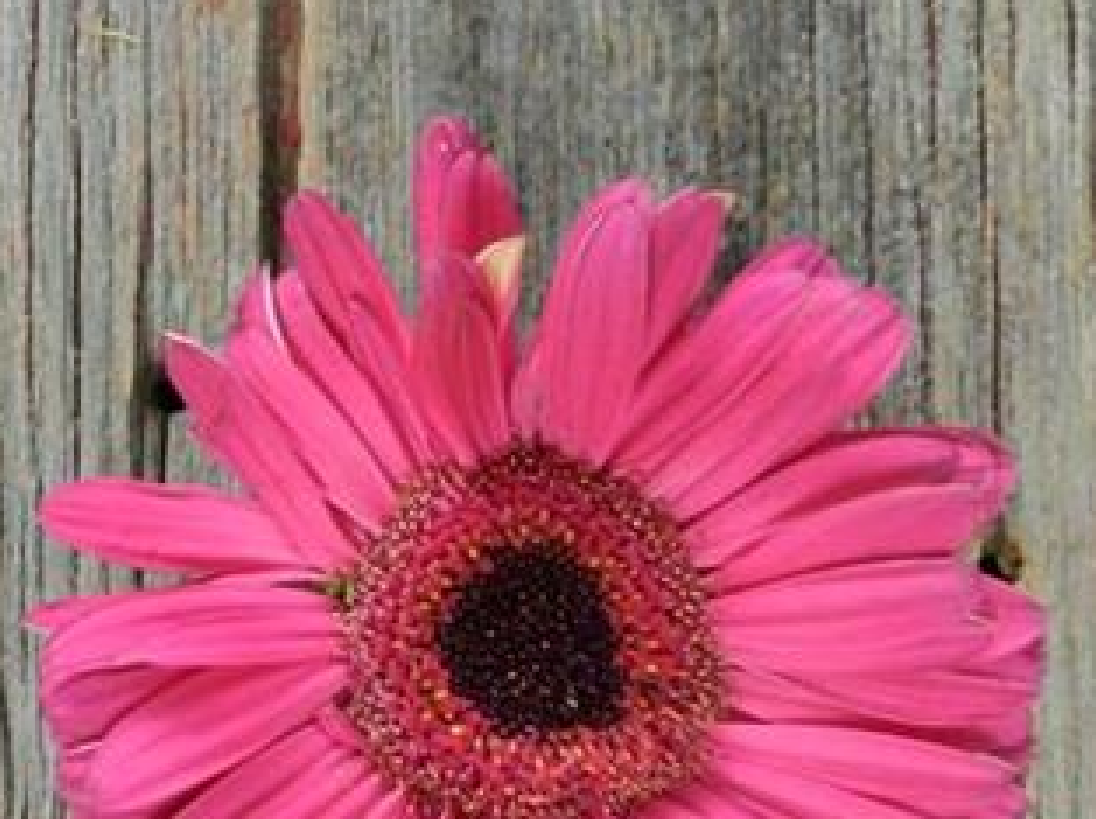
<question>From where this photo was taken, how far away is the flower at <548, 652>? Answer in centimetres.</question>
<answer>Approx. 36.3cm</answer>
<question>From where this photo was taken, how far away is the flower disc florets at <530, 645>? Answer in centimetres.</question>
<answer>Approx. 36.2cm</answer>
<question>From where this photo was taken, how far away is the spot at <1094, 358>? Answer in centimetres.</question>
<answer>Approx. 42.8cm</answer>
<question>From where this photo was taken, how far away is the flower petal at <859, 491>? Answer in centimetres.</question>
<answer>Approx. 35.4cm</answer>
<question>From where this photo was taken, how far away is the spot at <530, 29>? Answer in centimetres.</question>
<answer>Approx. 42.5cm</answer>
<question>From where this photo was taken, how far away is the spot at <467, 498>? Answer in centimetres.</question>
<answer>Approx. 35.6cm</answer>
